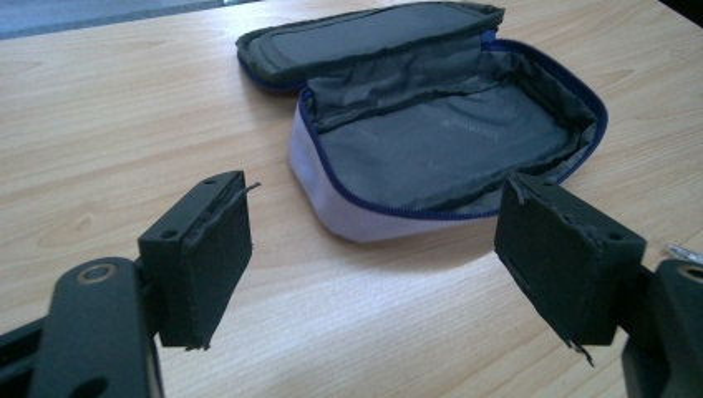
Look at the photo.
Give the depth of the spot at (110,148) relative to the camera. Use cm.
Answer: 24.3 centimetres
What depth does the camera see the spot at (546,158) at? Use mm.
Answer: 253 millimetres
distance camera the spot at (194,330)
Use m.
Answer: 0.075 metres
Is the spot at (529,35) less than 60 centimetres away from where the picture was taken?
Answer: yep
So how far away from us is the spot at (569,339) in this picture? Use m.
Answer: 0.078 metres
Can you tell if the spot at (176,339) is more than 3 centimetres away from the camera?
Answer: yep
